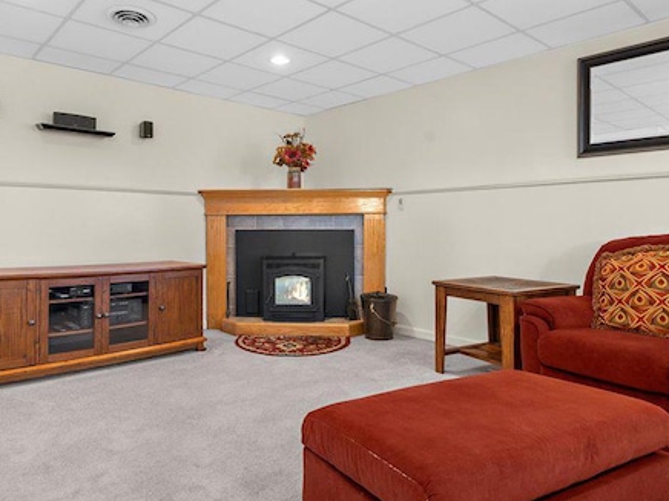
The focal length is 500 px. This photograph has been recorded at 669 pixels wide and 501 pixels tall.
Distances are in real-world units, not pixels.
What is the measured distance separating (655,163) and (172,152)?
4.09 meters

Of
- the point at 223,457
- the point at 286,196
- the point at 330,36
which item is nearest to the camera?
the point at 223,457

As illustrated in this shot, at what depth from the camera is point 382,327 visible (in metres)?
4.70

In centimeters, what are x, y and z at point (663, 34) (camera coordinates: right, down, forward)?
(216, -143, 337)

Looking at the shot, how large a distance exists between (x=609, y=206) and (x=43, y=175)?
4450mm

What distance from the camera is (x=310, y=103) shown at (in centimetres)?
549

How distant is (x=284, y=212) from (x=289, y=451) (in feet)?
9.94

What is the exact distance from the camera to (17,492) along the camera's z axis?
1915 mm

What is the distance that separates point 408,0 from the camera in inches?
122

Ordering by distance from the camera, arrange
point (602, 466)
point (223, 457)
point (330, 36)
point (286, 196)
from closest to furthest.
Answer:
point (602, 466), point (223, 457), point (330, 36), point (286, 196)

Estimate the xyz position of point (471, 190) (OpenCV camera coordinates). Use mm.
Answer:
(1202, -530, 4442)

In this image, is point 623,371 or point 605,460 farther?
point 623,371

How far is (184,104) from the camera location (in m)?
5.02

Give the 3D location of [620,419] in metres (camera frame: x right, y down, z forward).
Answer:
(0.86, 0.51, 1.55)

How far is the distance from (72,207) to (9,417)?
212 centimetres

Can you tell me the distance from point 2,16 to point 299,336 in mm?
3405

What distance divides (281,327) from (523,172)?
101 inches

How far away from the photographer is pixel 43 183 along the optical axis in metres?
4.09

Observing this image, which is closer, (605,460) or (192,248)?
(605,460)

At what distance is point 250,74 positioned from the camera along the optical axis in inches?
176

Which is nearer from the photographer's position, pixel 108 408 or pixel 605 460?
pixel 605 460

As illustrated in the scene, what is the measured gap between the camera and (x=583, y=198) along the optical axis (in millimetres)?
3730

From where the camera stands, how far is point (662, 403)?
231 centimetres
